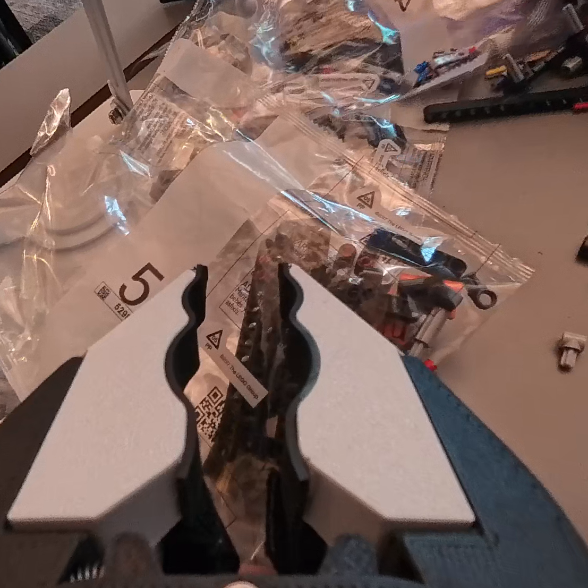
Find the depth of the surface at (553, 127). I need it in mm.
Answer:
I'd say 270 mm.
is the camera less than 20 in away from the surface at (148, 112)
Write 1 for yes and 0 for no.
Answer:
1
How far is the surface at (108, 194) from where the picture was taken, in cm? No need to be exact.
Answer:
The camera is 28 cm from the surface at (108, 194).
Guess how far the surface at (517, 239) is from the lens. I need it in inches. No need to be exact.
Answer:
It's 9 in away.
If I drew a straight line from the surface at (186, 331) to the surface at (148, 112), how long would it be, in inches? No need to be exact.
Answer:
10 in
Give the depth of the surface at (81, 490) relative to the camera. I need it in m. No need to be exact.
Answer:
Roughly 0.06 m.
